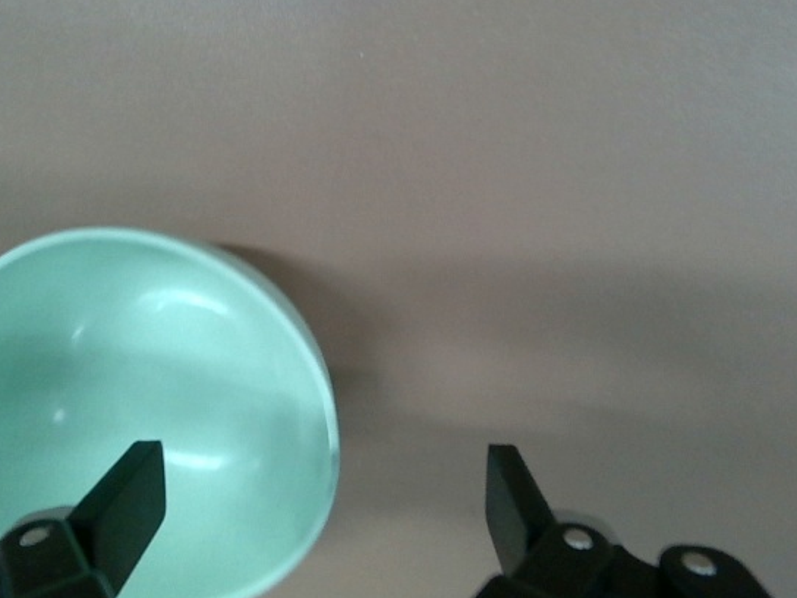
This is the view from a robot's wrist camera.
To be level with the green bowl @ (131, 411), the gripper must still advance 6.8 cm.
The sideways correction needed to align the end effector with the green bowl @ (131, 411) is 8.6 cm to the left.
